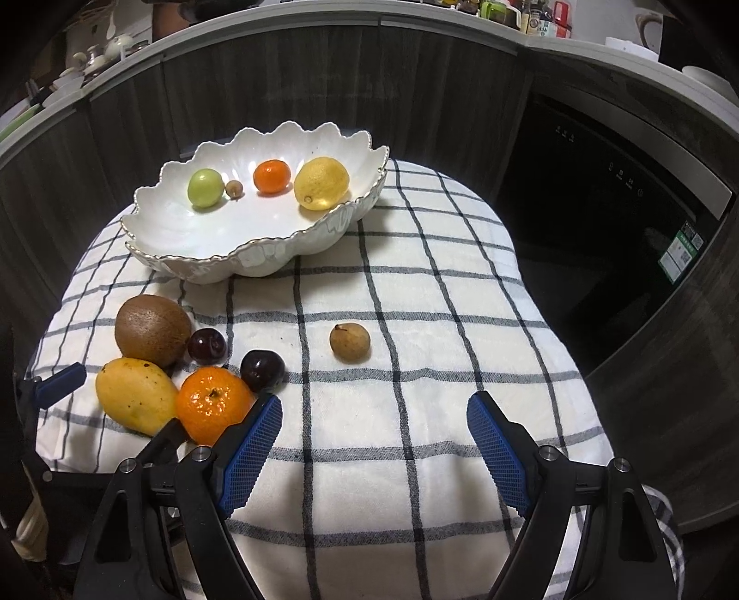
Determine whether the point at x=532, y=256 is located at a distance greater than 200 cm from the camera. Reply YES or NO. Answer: NO
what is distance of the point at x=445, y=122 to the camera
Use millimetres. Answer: The depth is 622 mm.
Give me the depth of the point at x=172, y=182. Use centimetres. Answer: Maybe 26.0 cm.
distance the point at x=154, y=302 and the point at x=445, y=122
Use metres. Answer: Close to 0.776 m.
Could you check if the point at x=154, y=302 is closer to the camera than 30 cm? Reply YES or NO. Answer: YES
